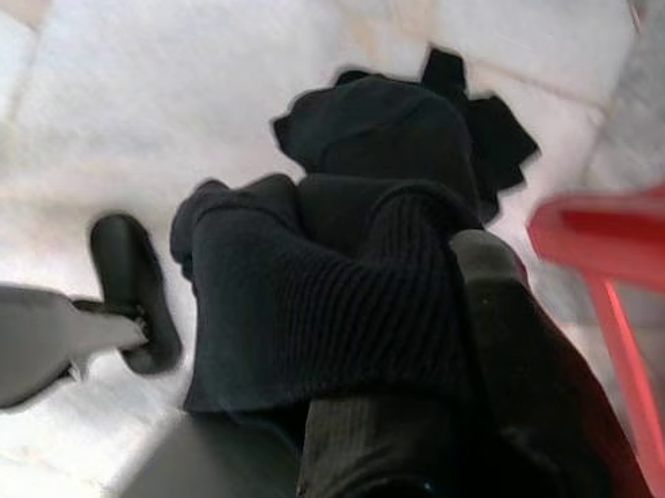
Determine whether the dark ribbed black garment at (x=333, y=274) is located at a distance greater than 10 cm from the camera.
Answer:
No
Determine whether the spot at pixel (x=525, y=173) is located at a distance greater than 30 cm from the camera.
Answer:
Yes
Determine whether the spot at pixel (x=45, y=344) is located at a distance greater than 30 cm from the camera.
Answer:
Yes
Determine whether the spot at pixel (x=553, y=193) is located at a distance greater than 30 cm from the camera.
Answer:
Yes
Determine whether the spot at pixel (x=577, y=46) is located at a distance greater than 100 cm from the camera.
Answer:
No
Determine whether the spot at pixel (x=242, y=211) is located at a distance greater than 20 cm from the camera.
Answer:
No
